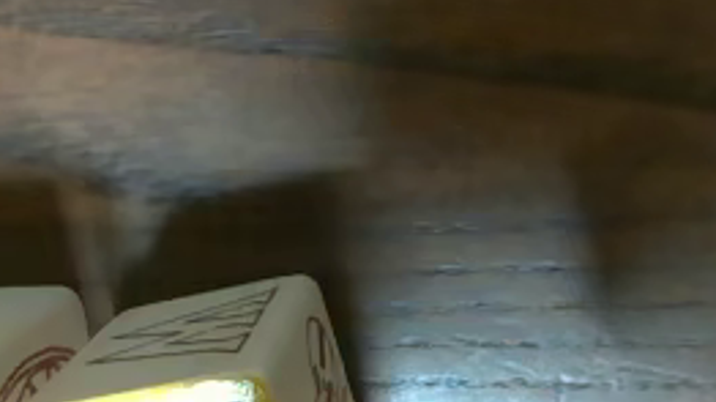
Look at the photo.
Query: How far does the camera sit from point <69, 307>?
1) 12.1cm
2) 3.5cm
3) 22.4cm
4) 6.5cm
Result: 1)
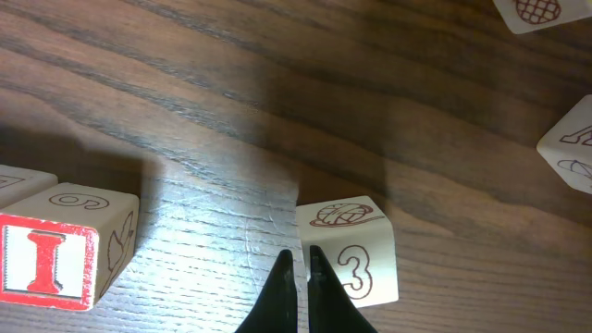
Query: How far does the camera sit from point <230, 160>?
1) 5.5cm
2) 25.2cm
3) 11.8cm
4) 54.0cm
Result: 3)
